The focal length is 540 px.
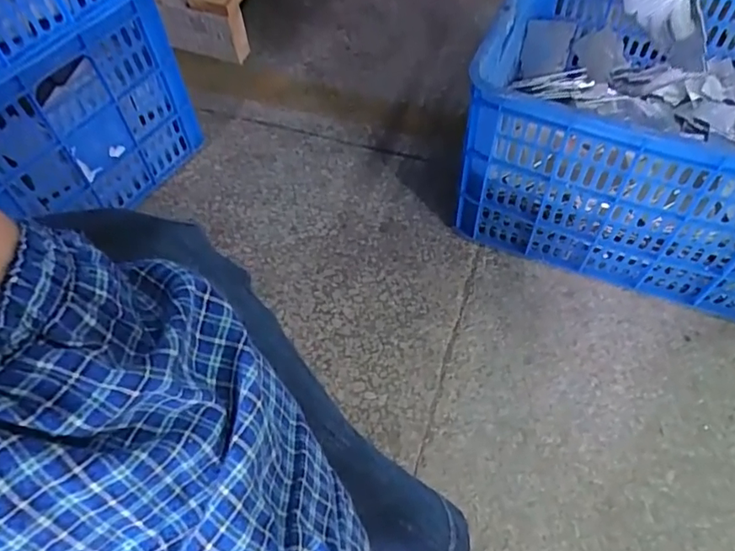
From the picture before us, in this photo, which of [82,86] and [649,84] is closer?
[82,86]

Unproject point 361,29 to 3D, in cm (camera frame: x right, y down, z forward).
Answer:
(-0.7, -46.6, 106.8)

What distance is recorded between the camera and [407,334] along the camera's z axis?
70.8 cm

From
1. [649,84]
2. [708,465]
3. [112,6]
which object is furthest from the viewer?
[649,84]

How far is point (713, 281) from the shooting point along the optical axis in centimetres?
65.8

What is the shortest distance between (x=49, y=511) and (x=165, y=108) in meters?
0.740

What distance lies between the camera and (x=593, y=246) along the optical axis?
0.696m

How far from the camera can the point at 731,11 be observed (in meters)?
0.725

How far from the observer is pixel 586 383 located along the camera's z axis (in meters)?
0.659

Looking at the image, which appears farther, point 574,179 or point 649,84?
point 649,84

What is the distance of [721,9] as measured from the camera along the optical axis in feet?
2.383

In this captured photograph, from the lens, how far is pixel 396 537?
0.392 meters

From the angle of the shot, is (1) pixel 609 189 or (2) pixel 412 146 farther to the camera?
(2) pixel 412 146

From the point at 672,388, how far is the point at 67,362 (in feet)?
2.260

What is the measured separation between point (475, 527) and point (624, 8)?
710mm

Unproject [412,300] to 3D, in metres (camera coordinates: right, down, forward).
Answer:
(0.063, 0.036, 0.735)

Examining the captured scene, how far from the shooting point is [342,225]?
32.04 inches

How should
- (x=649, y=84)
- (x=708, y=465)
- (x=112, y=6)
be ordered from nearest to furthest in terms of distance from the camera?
(x=708, y=465), (x=112, y=6), (x=649, y=84)

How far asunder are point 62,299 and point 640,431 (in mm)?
643

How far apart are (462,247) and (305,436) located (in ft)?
1.905

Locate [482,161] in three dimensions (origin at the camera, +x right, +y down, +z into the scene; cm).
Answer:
(14.2, -13.6, 66.3)

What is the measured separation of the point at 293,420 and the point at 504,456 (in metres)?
0.449

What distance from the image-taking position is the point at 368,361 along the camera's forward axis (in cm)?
68.7
